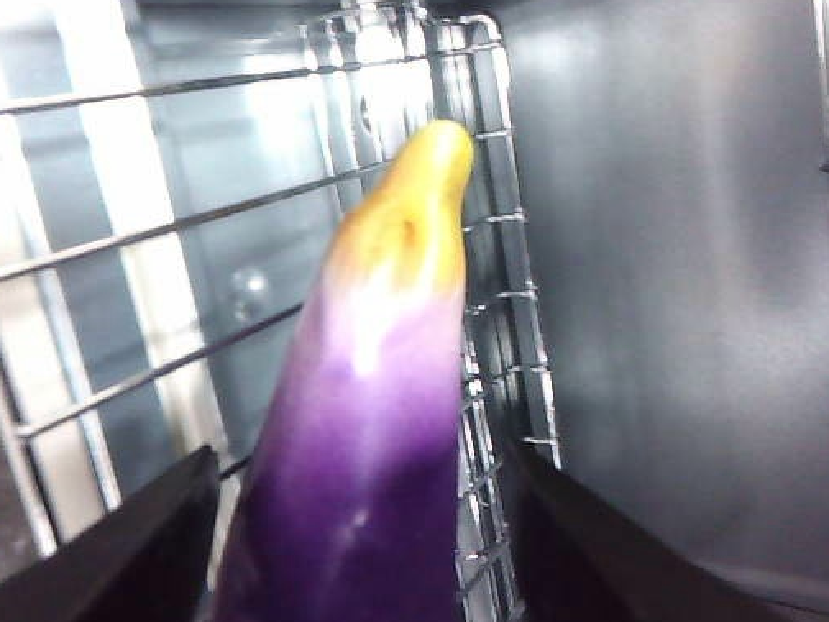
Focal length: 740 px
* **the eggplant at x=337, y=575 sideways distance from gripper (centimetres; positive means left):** 0.4
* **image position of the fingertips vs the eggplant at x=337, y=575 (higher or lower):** higher
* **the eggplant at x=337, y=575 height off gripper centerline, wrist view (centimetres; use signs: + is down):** 0.6
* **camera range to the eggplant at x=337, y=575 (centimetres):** 10.9
